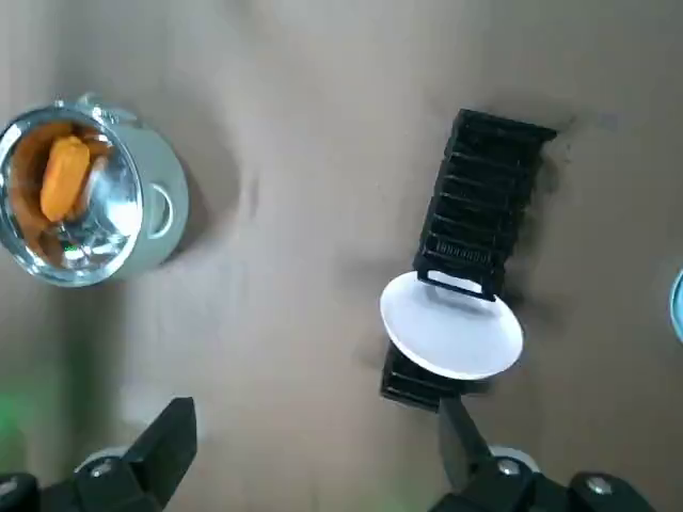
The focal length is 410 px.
camera depth of the spot at pixel x=609, y=437 - 0.612 m
real distance the spot at pixel x=641, y=473 to the spot at pixel x=459, y=393 - 0.313 m
depth reading for the spot at pixel x=207, y=91 - 0.628 m
distance from camera to the spot at pixel x=459, y=393 - 0.577 m
the spot at pixel x=559, y=438 depth from viewpoint - 0.624 m
